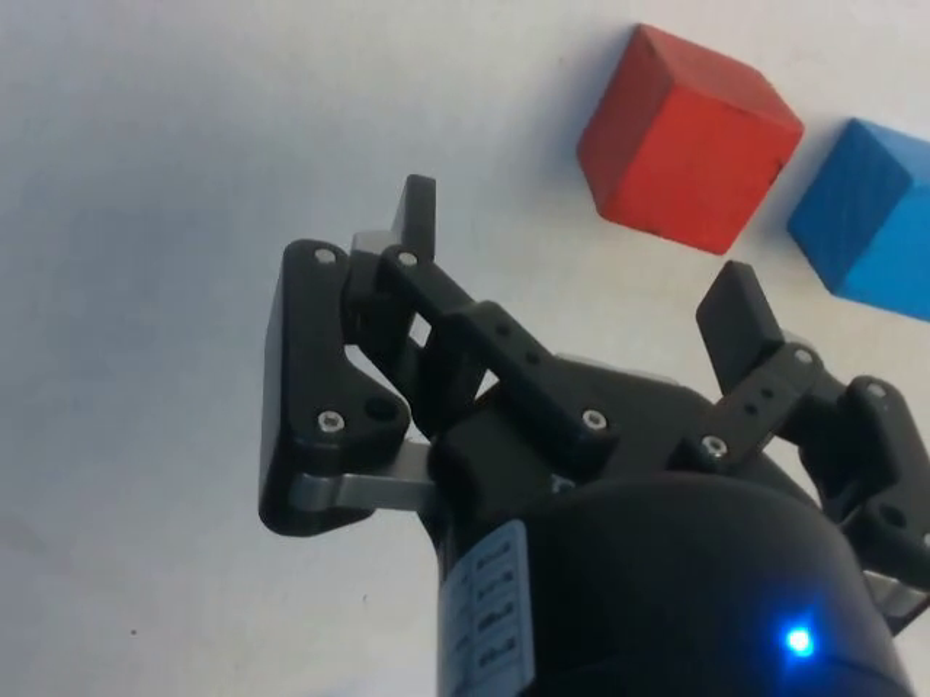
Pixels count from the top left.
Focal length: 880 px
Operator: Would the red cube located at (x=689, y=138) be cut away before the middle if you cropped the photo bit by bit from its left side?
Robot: no
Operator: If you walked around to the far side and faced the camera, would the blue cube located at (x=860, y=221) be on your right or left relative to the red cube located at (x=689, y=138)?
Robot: left
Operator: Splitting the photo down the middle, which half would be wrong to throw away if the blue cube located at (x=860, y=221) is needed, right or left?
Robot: right
